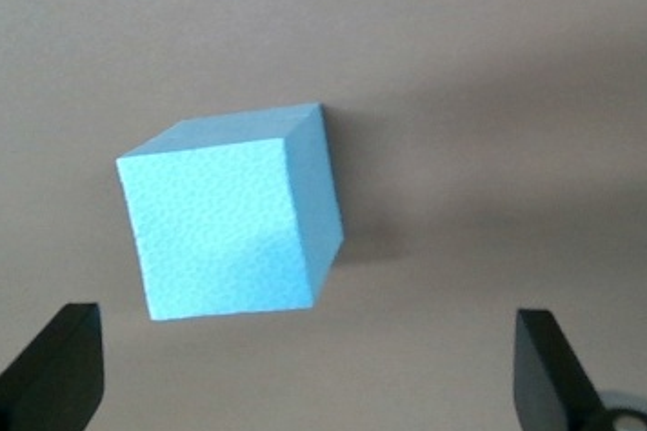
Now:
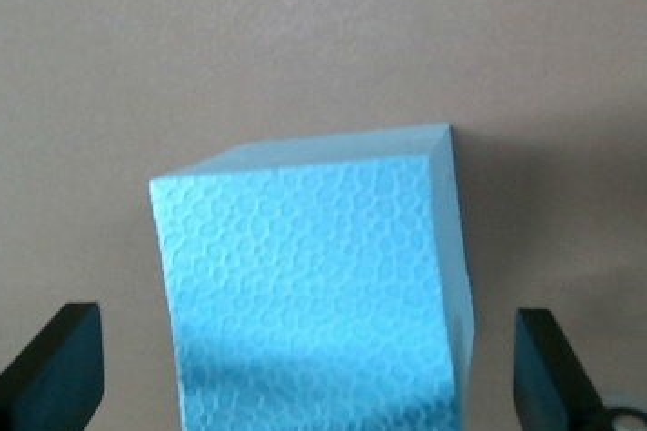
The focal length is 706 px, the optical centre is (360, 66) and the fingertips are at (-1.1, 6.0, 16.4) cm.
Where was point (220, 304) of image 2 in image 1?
[171, 244]
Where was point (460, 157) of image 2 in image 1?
[330, 123]
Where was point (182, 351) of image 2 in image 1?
[147, 275]
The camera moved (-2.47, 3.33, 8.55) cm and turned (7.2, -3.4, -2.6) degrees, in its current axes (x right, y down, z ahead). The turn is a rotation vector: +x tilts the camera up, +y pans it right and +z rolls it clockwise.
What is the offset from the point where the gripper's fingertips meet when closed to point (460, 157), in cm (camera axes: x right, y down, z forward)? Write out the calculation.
Same point in image 1: (330, 123)
Lens distortion: small
With the camera's turn undone = (330, 123) rotated by (-7.2, 3.4, 2.6) degrees = (367, 213)
Shift in x = 367 - 460 = -93 px
Pixels from centre = 367 - 360 = 7 px
Depth = (focal length × move right - pixels from centre × move ahead) / shift = (706 × (-2.47) - 7 × 8.55) / (-93) = (-1743.82 - 59.85) / (-93) = -1803.67 / (-93) = 19.4 cm
Right of the camera = (x - centre x) × depth / focal length = (460 - 360) × 19.4 / 706 = 2.7 cm
Down from the camera = (y - centre y) × depth / focal length = (157 - 66) × 19.4 / 706 = 2.5 cm
Offset = (right, down, depth) - fingertips = (2.7, 2.5, 19.4) - (-1.1, 6.0, 16.4) = (3.8, -3.5, 3.0) cm
Between the fingers? no
